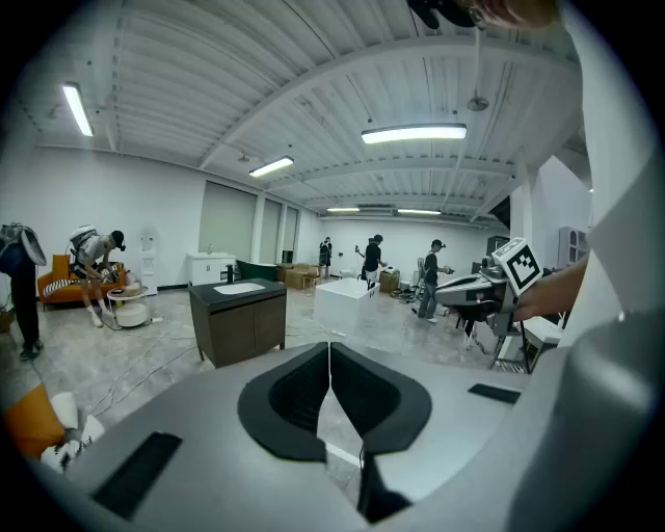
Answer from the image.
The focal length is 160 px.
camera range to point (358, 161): 2629 mm
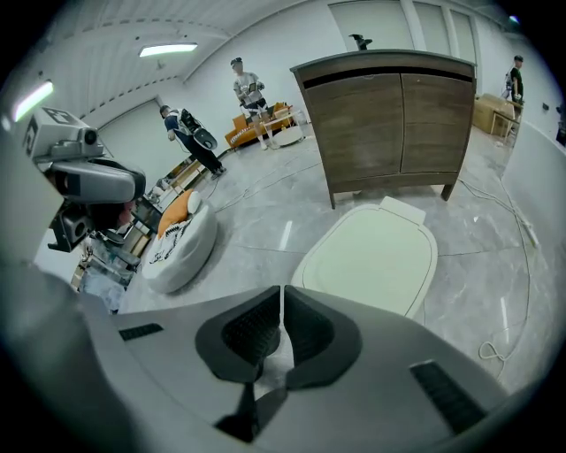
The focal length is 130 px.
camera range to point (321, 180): 1073 mm
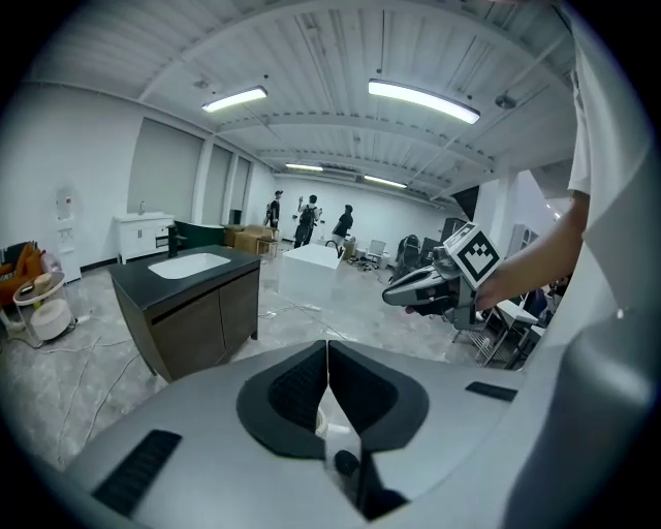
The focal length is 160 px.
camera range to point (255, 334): 1223 mm
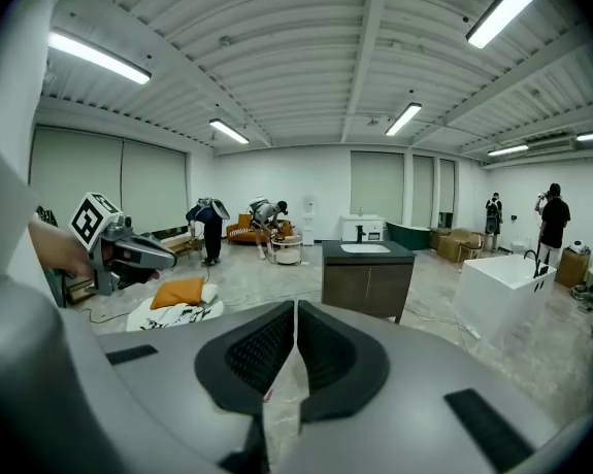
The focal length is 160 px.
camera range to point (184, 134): 2886 mm
